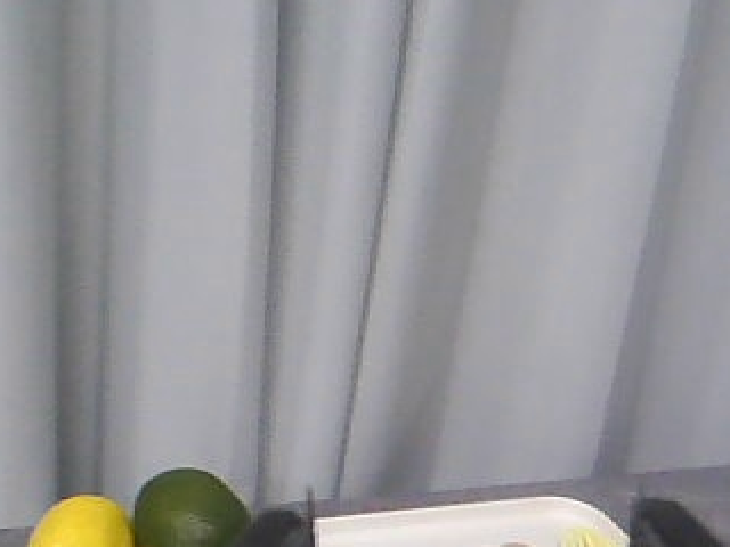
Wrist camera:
camera-to-pixel x=671, y=119 distance (cm): 80.2
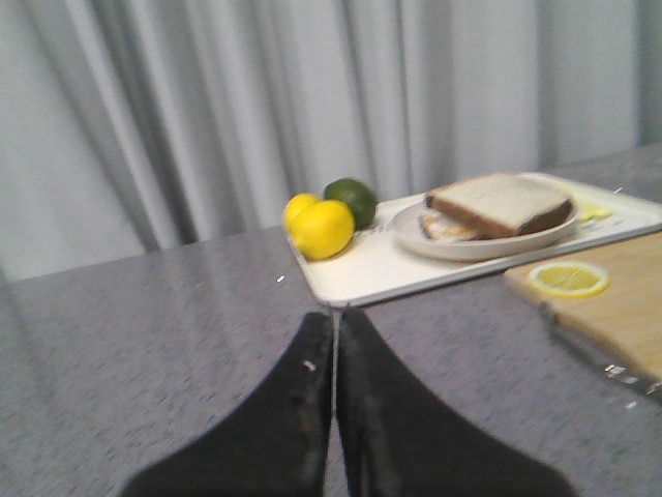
camera-to-pixel x=97, y=449 distance (cm): 33.8
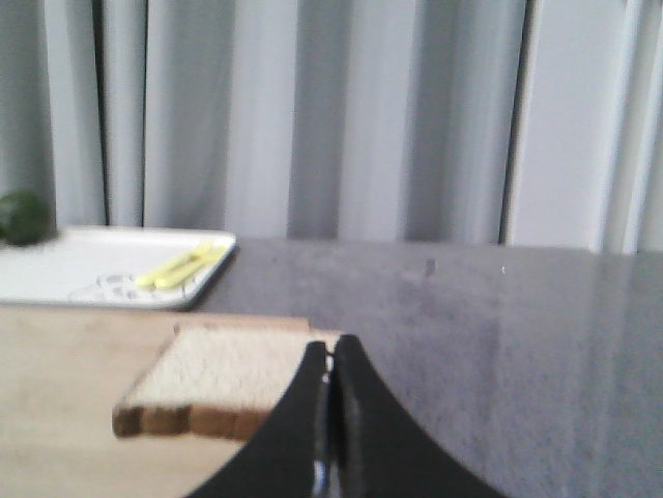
camera-to-pixel x=95, y=21 distance (cm): 73.5
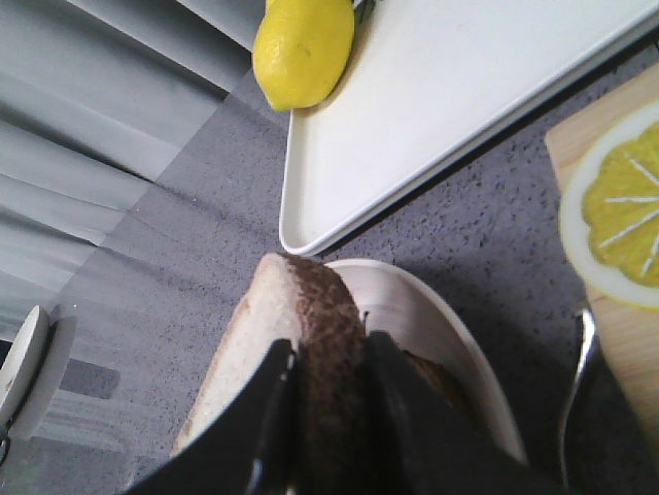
camera-to-pixel x=514, y=21 distance (cm): 23.5
